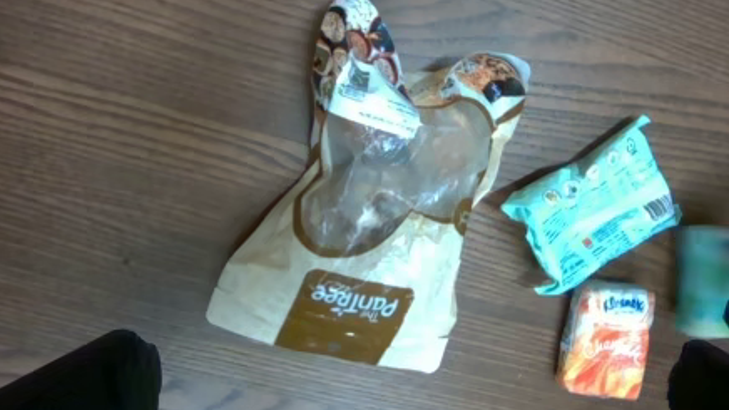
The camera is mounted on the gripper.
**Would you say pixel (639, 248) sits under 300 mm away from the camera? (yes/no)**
no

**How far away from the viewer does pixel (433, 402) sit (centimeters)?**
37.7 cm

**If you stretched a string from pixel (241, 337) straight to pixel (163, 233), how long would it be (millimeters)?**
82 mm

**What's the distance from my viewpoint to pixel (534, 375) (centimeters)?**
38.1 cm

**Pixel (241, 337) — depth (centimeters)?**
35.8 cm

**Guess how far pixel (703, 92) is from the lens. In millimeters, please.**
364 mm

